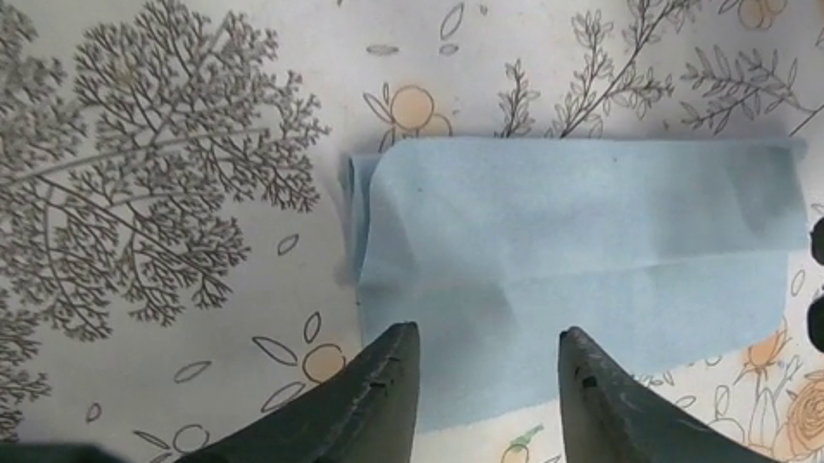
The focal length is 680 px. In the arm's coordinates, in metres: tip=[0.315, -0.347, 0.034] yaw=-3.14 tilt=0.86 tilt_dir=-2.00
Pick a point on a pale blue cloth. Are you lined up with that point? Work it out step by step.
Pale blue cloth: at (501, 244)
Where the gripper would land if it went straight down: (455, 327)
Offset right in the picture ≈ 0.010 m
Offset up in the picture ≈ 0.021 m
Picture right, in the arm's axes = (cos(yaw), sin(yaw)) = (cos(-3.14), sin(-3.14)) = (-1.000, -0.002)
Picture up, in the arm's axes = (-sin(yaw), cos(yaw)) = (0.002, -1.000)
Move = offset right × picture right + offset up × picture up = 0.010 × (-1.000, -0.002) + 0.021 × (0.002, -1.000) = (-0.010, -0.021) m
Target = tip + move = (0.315, -0.347) + (-0.010, -0.021) = (0.305, -0.368) m
Length of the move = √((-0.010)² + (-0.021)²) = 0.023 m
Lined up (within 0.02 m)? 0.023 ≥ 0.02, so no
